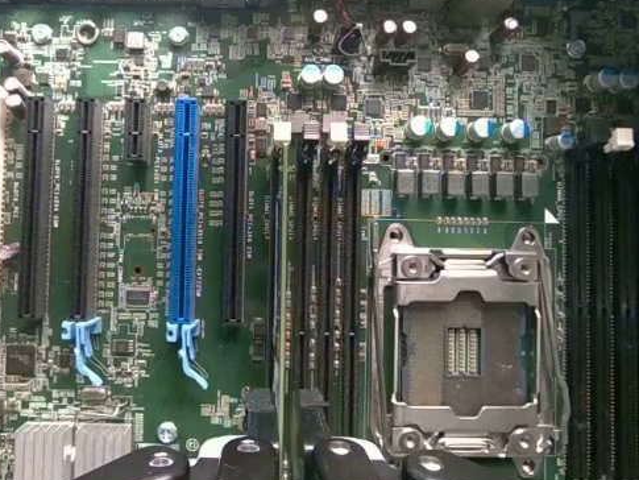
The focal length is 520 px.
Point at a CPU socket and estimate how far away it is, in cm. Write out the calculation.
Location: (464, 340)
Opposite edges: (374, 347), (556, 352)
Apparent size = √((556 − 374)² + (352 − 347)²) = 182 px
Actual size ≈ 7.7 cm
Distance = focal length × actual size / apparent size = 520 × 7.7 / 182 = 22.0 cm
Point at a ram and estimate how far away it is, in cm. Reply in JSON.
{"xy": [278, 280], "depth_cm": 21.2}
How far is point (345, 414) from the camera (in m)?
0.212
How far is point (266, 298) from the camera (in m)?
0.216
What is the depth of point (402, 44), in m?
0.220
